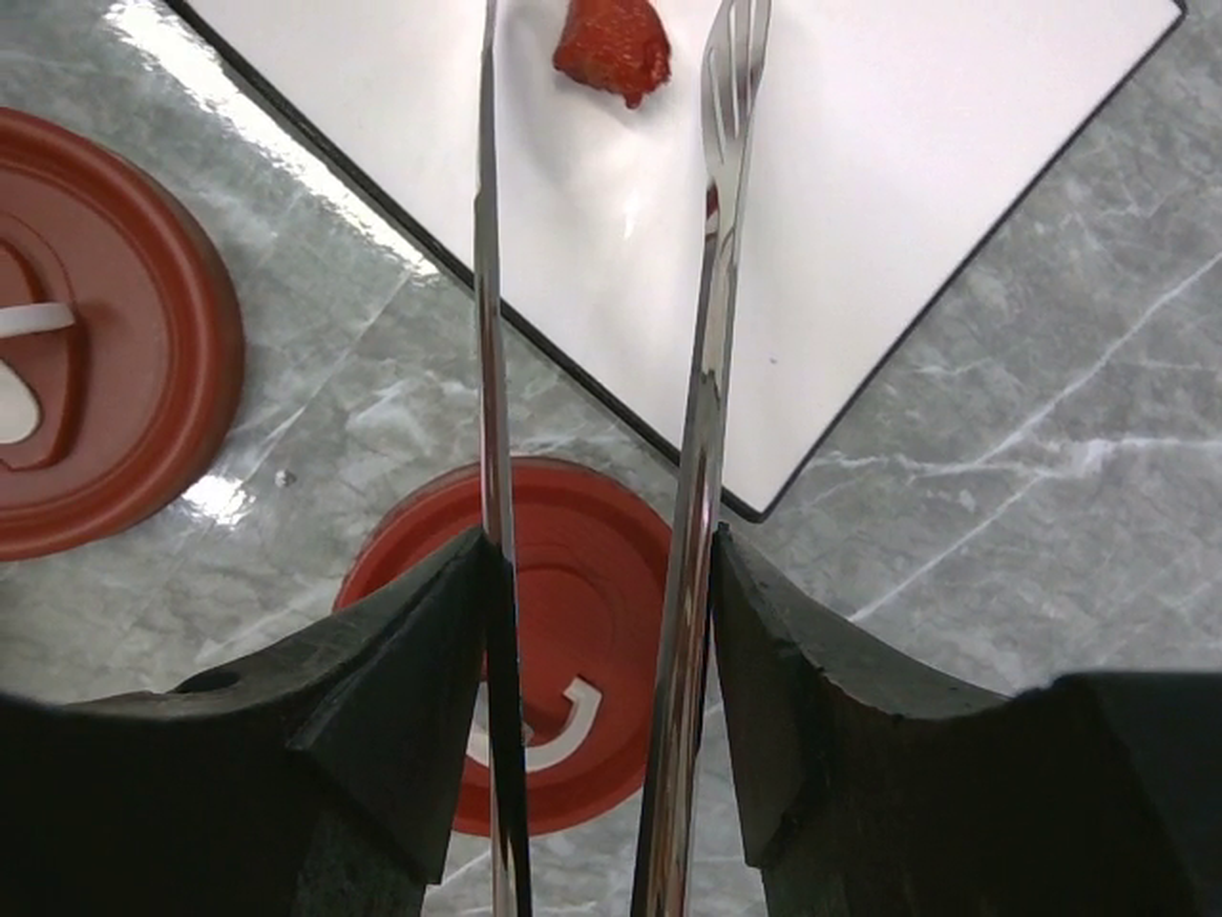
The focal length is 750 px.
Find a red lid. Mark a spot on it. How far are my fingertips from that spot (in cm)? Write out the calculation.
Where the fingertips would meet: pixel (598, 547), depth ≈ 14.9 cm
Red lid: pixel (138, 386), depth ≈ 19.6 cm
Ahead = object depth - fingertip depth = 19.6 - 14.9 = 4.7 cm
Right of the fingertips ≈ -12.3 cm
Down from the fingertips ≈ -3.6 cm
Total distance = sqrt(ahead^2 + right^2 + down^2) = sqrt(4.7^2 + (-12.3)^2 + (-3.6)^2) = 13.7 cm
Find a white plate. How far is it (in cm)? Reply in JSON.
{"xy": [913, 113], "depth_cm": 23.3}
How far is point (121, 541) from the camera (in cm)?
21.3
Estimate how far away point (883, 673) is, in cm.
7.7
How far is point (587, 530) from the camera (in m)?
0.230
